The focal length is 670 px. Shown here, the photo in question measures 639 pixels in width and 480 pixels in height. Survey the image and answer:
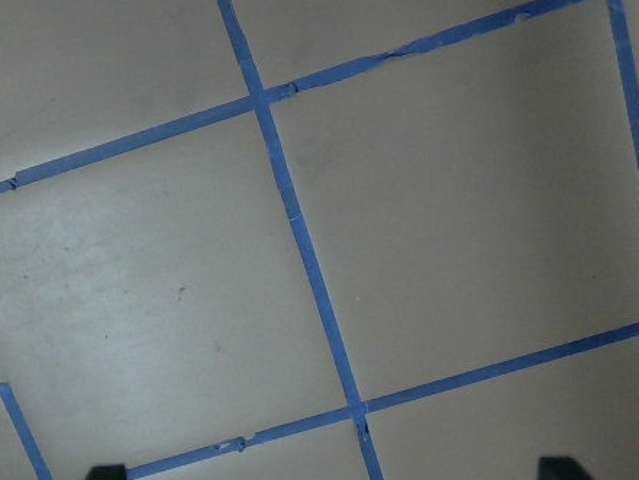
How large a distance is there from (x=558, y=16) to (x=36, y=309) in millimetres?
411

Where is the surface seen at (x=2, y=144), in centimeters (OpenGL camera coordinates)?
(-21.6, 6.5, -44.7)

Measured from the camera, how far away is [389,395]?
510mm

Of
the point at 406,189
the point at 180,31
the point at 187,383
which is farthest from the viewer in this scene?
the point at 187,383

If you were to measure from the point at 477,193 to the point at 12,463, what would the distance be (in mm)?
404

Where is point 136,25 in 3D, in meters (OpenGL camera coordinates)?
(-0.119, 0.140, -0.432)

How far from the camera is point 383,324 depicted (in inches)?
19.50

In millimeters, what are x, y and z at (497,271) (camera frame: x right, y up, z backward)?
(126, -23, -489)

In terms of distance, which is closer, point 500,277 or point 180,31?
point 180,31

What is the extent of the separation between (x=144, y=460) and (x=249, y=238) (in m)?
0.196

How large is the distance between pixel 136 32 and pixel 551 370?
38.0 centimetres

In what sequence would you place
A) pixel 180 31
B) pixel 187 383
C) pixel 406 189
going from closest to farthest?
pixel 180 31
pixel 406 189
pixel 187 383

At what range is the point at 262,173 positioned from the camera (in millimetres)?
461

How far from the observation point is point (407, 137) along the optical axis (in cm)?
46.0

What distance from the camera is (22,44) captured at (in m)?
0.431

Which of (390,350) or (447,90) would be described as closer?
(447,90)

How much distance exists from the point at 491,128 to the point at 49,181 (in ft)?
0.998

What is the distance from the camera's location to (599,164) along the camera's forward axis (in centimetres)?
47.2

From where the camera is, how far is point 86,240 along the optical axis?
46.7 cm

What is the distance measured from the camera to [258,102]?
1.472ft

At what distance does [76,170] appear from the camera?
454 millimetres

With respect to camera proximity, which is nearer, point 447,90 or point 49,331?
point 447,90

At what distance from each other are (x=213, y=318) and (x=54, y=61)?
20.7 centimetres
